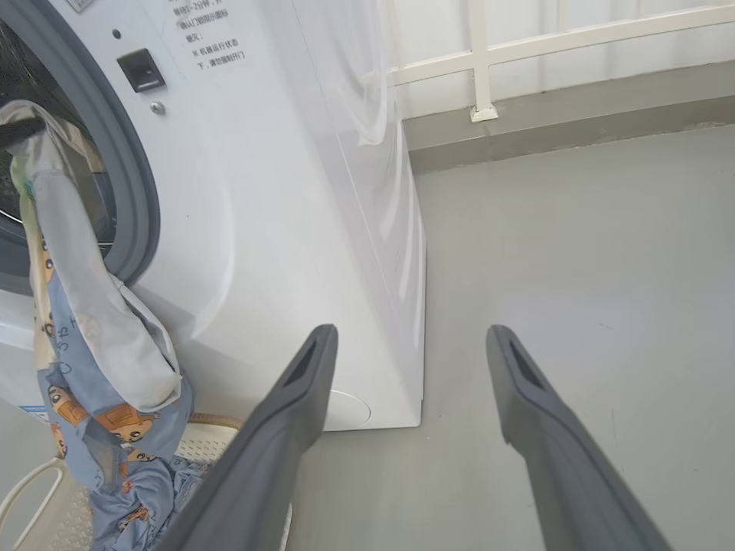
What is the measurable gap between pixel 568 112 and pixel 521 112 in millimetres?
121

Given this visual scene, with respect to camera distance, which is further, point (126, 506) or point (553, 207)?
point (553, 207)

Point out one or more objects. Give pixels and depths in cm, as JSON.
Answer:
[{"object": "grey gasket", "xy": [140, 175], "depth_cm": 28.6}, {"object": "white railing", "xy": [475, 62], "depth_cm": 87.1}]

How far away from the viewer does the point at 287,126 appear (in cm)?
22.8

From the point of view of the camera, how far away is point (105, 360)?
33.5 centimetres

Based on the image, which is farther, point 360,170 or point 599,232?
point 599,232

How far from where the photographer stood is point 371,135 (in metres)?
0.380

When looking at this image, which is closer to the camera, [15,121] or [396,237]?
[15,121]

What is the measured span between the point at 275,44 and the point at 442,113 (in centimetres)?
93.0

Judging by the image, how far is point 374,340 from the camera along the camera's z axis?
1.165 ft

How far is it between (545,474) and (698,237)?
756 millimetres

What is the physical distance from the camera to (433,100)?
0.998 metres

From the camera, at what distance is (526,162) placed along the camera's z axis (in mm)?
915

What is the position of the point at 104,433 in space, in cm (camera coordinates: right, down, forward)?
(-24.3, 14.7, 36.0)

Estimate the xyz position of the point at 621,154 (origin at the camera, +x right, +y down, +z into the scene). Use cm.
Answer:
(60.0, -28.6, 82.9)

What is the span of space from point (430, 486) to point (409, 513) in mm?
37

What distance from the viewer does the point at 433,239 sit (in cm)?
78.4

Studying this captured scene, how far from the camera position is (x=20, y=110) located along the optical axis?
0.307m
